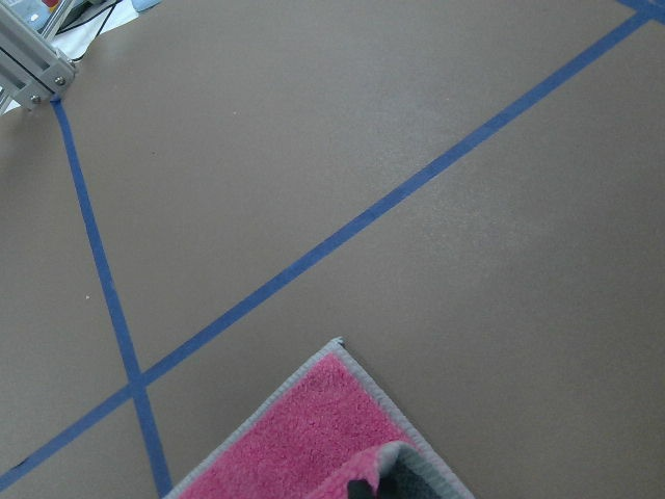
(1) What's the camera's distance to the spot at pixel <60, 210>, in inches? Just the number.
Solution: 16.7
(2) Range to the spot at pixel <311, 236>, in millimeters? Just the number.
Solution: 309
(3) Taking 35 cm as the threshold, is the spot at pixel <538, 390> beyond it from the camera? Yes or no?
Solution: no
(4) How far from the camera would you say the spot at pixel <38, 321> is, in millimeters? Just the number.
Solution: 368
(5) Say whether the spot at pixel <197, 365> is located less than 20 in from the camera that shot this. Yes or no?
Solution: yes
